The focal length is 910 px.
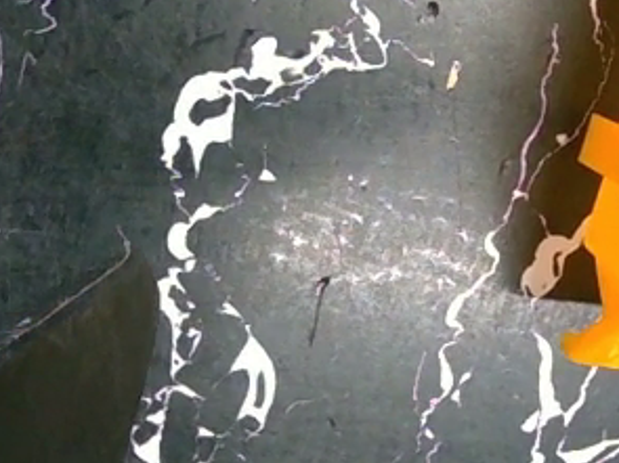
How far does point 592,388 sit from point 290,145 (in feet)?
0.40

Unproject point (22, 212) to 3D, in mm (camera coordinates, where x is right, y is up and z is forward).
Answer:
(-71, 5, 240)

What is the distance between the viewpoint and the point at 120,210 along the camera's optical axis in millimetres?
243

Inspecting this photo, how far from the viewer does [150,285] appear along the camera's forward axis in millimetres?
156

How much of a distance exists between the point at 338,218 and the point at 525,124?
0.06 meters

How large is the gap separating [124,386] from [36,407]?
0.03 meters

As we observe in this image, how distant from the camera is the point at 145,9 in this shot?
0.750 ft

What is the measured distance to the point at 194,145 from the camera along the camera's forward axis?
0.786 feet

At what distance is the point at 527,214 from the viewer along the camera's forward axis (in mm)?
255

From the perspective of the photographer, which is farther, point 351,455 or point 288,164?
point 351,455

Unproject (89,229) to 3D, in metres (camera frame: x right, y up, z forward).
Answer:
(-0.055, 0.001, 0.243)

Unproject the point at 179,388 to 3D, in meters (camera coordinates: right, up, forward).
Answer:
(-0.034, -0.043, 0.259)

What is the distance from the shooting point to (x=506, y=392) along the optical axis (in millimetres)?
271

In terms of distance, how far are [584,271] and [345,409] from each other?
0.08 metres

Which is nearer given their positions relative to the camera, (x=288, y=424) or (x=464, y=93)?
(x=464, y=93)

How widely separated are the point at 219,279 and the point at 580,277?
4.10 inches

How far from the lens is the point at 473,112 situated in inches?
9.63

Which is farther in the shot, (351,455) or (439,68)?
(351,455)

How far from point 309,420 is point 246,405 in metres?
0.02

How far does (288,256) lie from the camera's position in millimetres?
251

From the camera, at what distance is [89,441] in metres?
0.13
